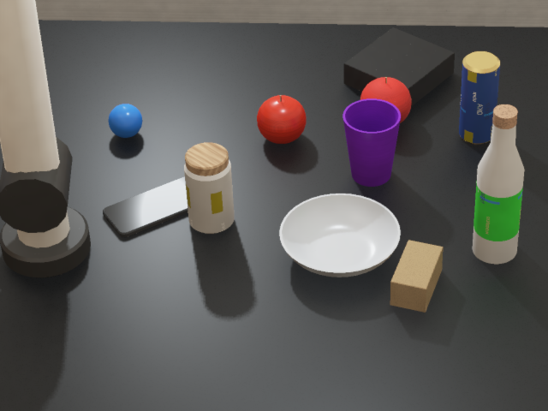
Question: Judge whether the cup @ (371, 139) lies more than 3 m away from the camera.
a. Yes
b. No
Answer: b. No

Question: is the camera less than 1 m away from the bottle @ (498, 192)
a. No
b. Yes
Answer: a. No

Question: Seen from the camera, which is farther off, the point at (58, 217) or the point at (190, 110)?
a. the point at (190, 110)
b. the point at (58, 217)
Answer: a. the point at (190, 110)

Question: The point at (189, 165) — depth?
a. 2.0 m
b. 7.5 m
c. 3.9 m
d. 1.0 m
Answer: a. 2.0 m

